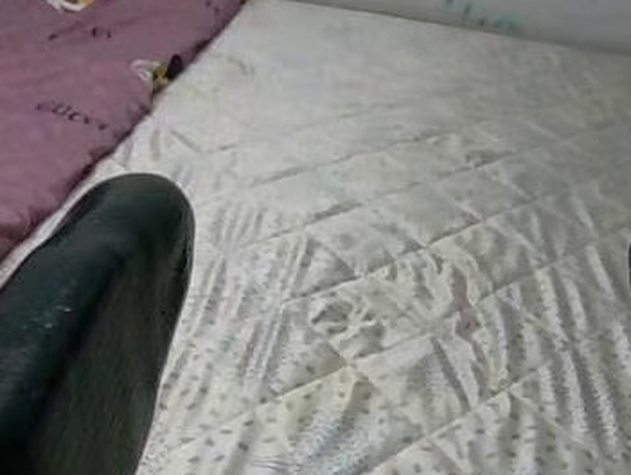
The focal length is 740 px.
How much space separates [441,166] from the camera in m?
0.930

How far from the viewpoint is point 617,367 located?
2.151ft

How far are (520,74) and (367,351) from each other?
752 millimetres

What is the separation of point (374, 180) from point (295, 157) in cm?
10.4

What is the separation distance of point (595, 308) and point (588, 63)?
74.5 cm

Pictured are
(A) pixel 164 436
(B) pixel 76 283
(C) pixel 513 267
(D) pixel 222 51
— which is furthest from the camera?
(D) pixel 222 51

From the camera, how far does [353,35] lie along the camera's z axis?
128.1 centimetres

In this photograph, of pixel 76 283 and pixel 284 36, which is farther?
pixel 284 36

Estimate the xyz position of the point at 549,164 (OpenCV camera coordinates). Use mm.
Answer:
(314, -98, 962)

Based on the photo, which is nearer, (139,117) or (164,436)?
(164,436)

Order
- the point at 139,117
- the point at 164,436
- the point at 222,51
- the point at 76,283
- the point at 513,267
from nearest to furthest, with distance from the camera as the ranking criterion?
1. the point at 76,283
2. the point at 164,436
3. the point at 513,267
4. the point at 139,117
5. the point at 222,51

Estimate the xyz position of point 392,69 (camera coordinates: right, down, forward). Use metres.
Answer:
(0.126, -0.275, 1.177)

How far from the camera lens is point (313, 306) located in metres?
0.686

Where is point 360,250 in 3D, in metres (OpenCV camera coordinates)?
(0.047, 0.013, 0.764)

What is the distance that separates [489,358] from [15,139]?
0.566 metres

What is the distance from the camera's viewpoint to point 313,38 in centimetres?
125.0

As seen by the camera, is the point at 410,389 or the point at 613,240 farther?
the point at 613,240

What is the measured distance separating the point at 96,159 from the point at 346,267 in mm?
322

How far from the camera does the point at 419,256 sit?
30.23 inches

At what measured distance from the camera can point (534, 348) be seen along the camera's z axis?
666 mm

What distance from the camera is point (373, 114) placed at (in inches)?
40.50

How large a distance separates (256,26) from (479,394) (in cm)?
85.5

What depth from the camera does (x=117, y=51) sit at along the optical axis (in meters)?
1.042
